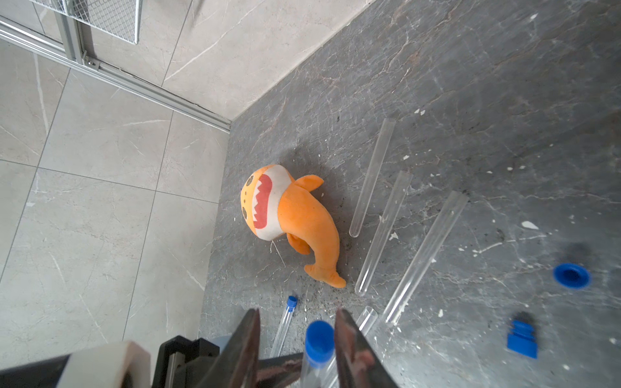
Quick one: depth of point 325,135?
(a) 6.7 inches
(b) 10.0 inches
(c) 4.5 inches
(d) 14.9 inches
d
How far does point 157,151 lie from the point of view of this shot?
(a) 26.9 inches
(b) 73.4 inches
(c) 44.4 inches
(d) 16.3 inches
a
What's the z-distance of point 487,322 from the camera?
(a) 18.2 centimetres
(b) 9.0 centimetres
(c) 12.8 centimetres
a
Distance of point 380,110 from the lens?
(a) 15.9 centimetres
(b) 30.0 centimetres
b
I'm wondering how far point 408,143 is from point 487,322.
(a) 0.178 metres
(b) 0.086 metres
a
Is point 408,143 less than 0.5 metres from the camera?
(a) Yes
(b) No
a
